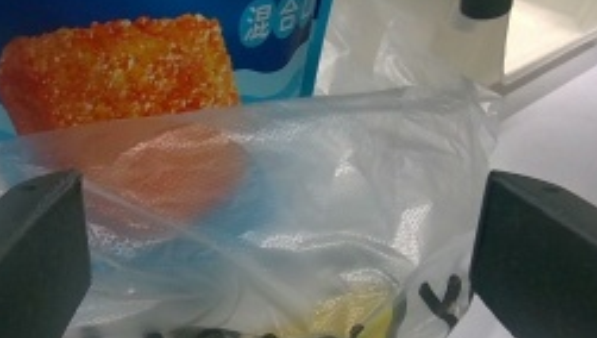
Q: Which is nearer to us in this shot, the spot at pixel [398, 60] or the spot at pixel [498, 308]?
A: the spot at pixel [498, 308]
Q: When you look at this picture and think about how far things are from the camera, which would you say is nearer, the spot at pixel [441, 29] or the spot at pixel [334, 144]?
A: the spot at pixel [334, 144]
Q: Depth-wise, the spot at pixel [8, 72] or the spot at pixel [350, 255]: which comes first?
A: the spot at pixel [8, 72]
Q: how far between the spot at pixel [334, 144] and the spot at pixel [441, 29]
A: 20.3 centimeters
